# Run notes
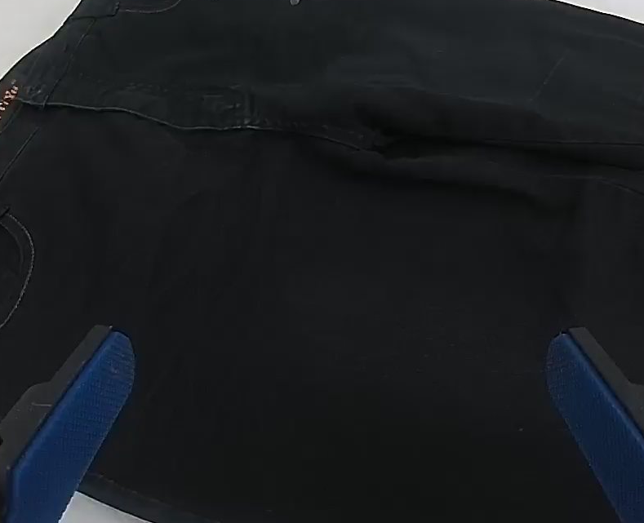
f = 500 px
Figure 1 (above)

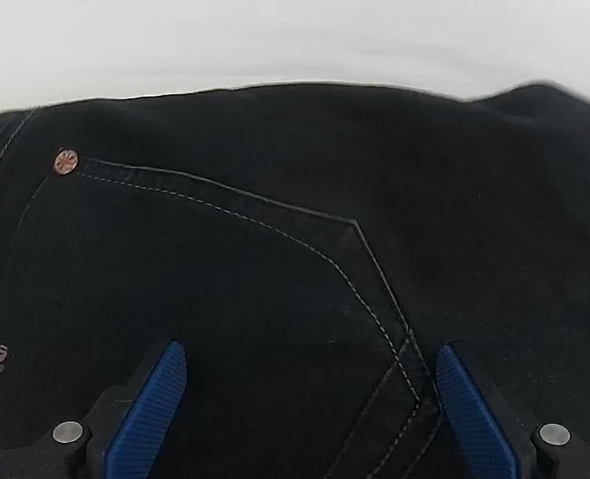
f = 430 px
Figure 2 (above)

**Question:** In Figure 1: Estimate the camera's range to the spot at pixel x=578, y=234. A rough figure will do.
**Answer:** Depth: 0.26 meters.

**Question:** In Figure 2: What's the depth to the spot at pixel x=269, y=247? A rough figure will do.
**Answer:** That's 0.14 meters.

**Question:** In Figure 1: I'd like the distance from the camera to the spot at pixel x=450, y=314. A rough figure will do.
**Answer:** Its depth is about 0.25 meters.

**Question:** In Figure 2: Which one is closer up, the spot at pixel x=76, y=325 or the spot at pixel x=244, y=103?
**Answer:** It's the spot at pixel x=76, y=325.

